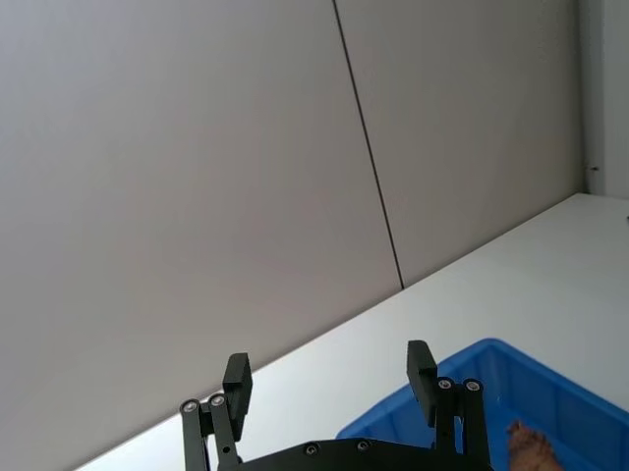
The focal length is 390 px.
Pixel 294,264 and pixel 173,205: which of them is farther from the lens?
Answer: pixel 294,264
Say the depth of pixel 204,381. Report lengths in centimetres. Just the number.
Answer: 49.9
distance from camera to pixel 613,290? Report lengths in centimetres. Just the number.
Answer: 47.2
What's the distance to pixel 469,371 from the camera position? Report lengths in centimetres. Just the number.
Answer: 34.6
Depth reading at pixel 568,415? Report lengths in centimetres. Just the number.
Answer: 30.0
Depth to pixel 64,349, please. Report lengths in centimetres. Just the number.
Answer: 41.9
